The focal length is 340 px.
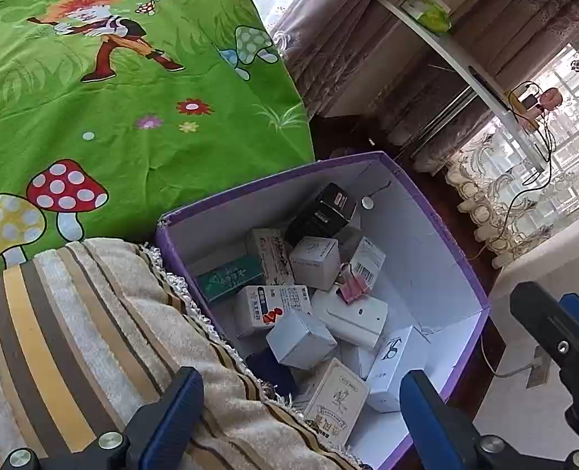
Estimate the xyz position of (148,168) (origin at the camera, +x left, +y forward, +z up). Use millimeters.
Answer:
(108, 247, 54)

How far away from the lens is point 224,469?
86 mm

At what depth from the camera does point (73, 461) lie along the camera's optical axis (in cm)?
5.9

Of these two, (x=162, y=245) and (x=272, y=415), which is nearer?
(x=272, y=415)

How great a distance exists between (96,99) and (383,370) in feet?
1.235

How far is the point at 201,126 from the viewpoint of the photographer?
0.967 feet

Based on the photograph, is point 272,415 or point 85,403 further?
point 272,415

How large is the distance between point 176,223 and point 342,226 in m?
0.186

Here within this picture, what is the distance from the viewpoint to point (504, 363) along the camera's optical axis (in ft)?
3.805

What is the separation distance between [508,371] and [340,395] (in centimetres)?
120.9

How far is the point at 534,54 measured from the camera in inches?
39.17

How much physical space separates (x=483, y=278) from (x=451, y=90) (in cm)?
88.6

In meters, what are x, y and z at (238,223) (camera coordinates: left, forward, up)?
(0.047, 0.321, 0.011)

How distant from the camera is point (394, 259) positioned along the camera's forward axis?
0.450 m

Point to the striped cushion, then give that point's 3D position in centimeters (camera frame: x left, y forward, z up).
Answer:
(28,371), at (9.0, 8.5, -4.2)

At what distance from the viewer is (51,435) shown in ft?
0.230

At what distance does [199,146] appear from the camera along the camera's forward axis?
282mm

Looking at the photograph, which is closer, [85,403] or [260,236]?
[85,403]
